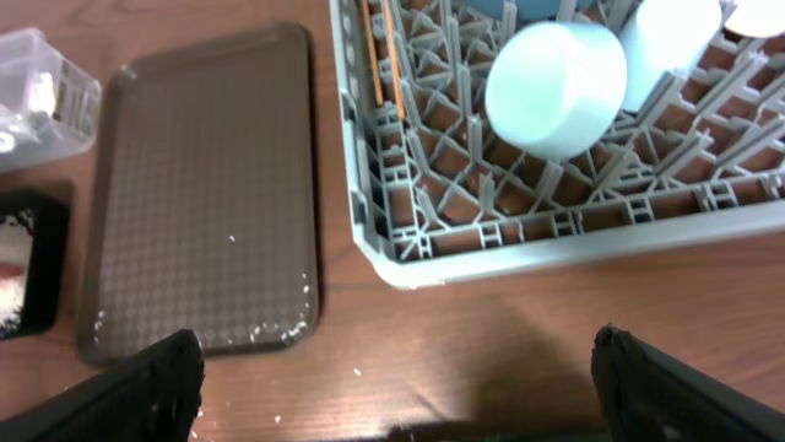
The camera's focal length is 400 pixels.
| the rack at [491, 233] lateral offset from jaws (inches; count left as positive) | -4 |
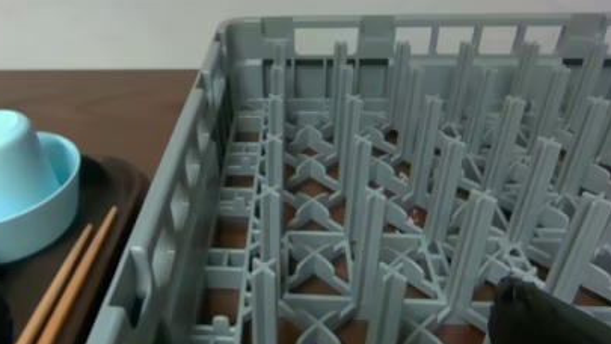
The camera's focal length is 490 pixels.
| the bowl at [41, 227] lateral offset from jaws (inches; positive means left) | 6 |
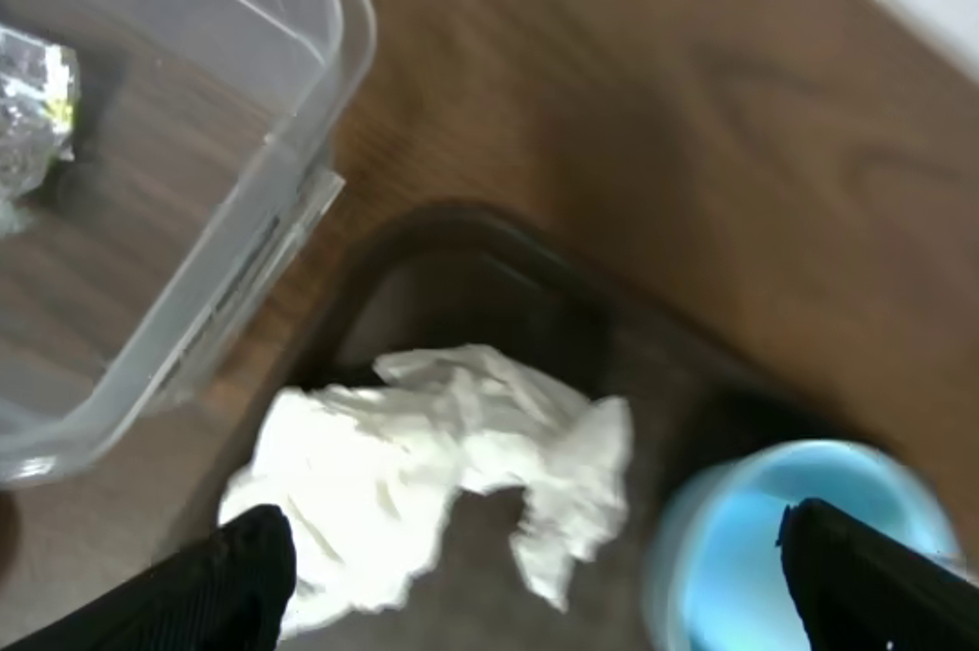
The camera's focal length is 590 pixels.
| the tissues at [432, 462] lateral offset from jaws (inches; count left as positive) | 1 |
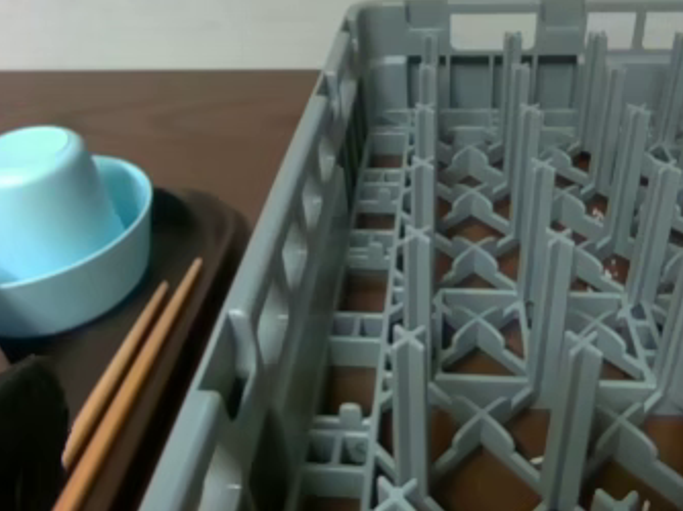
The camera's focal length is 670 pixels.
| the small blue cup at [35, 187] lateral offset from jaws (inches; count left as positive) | 6 |
